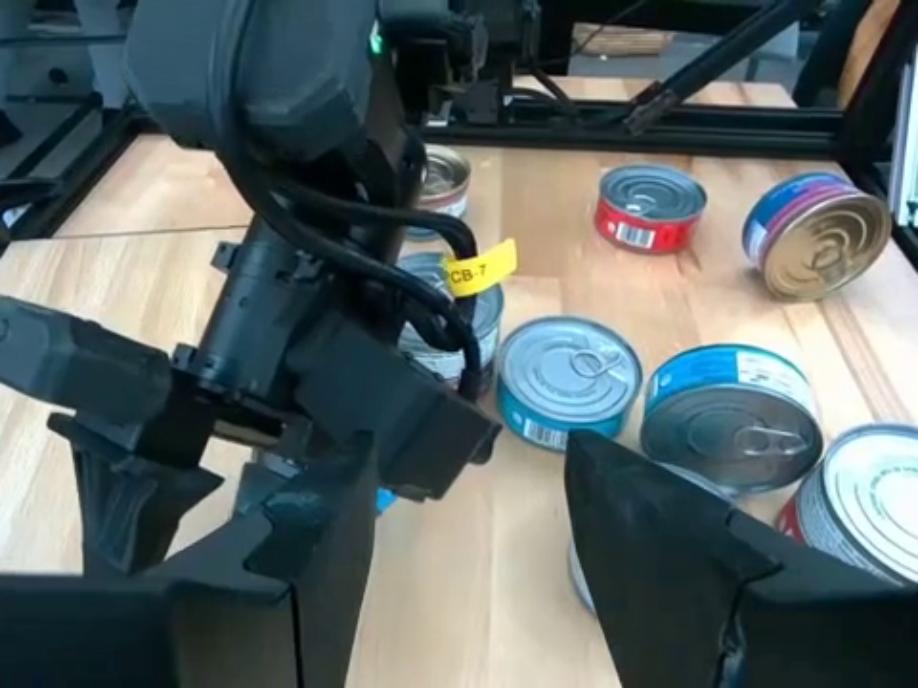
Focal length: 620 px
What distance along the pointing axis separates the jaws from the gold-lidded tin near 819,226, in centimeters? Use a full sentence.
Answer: Moving straight along its axis, the tool tip reaches the level of the gold-lidded tin near 819,226 after 33.0 cm.
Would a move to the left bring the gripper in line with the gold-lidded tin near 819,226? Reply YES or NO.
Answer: NO
